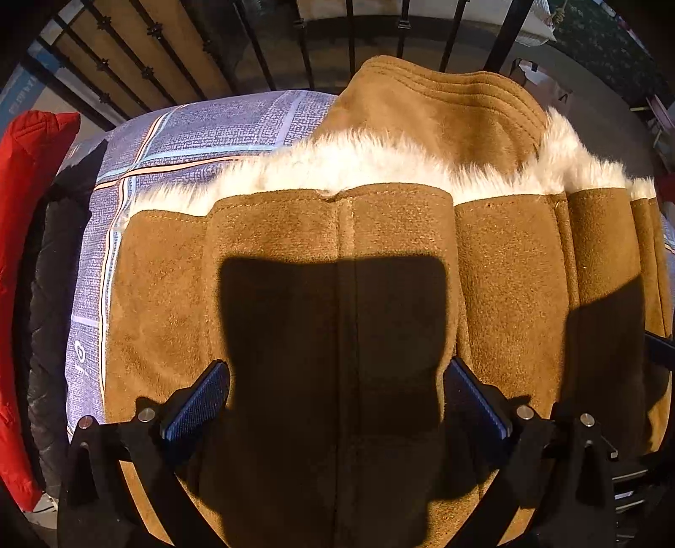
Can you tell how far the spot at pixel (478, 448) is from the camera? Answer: Roughly 0.067 m from the viewpoint.
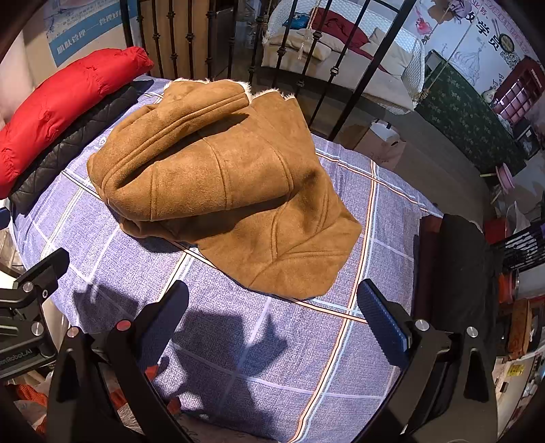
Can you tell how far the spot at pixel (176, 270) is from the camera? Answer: Roughly 0.316 m from the viewpoint.
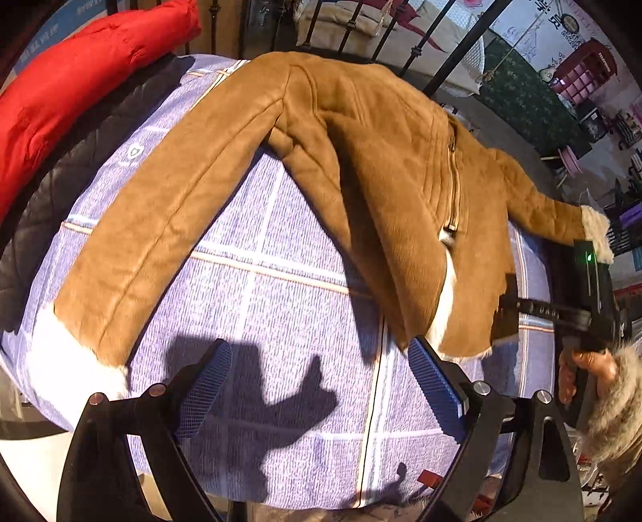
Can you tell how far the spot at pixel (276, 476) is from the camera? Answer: Roughly 0.177 m from the viewpoint.
